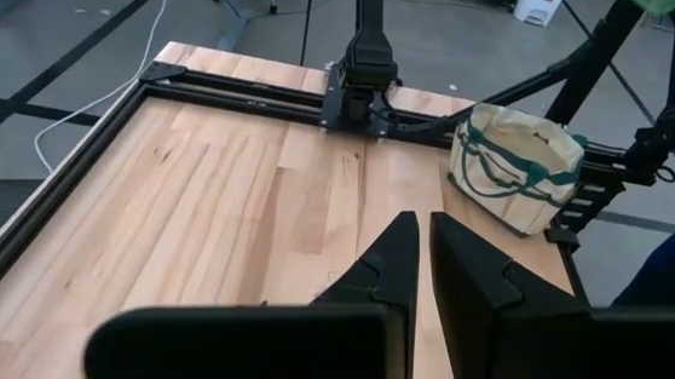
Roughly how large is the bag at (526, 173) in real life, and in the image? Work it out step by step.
True size ≈ 19.2 cm
Edges: (455, 138), (571, 195)
Size in the image = √((571 − 455)² + (195 − 138)²) = 129 px
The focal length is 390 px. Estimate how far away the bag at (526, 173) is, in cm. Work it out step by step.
Distance = focal length × true size / size in the image = 390 × 19.2 / 129 = 58.0 cm
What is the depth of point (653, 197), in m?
2.257
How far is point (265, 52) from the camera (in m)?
2.376
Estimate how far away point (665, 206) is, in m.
2.229
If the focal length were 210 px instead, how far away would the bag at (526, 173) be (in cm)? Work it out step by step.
Distance = focal length × true size / size in the image = 210 × 19.2 / 129 = 31.3 cm
